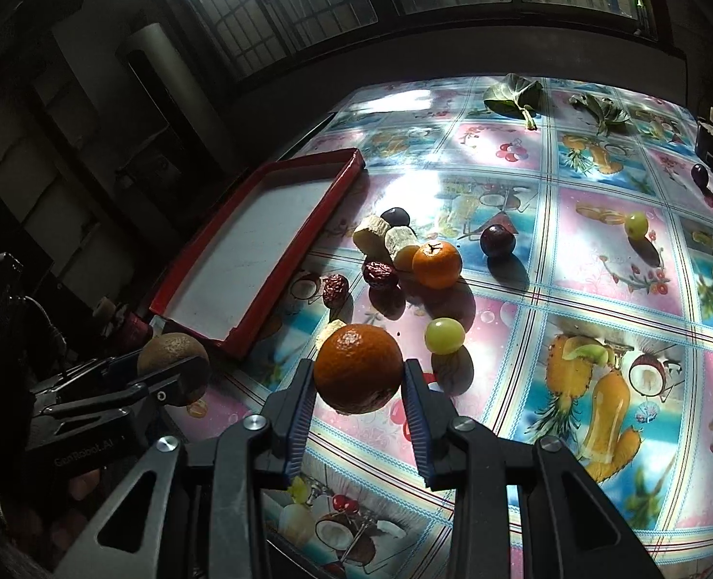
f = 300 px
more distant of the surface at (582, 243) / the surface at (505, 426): surface at (582, 243)
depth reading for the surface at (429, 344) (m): 0.18
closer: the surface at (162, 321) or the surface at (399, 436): surface at (399, 436)
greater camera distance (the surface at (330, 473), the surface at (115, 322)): surface at (115, 322)
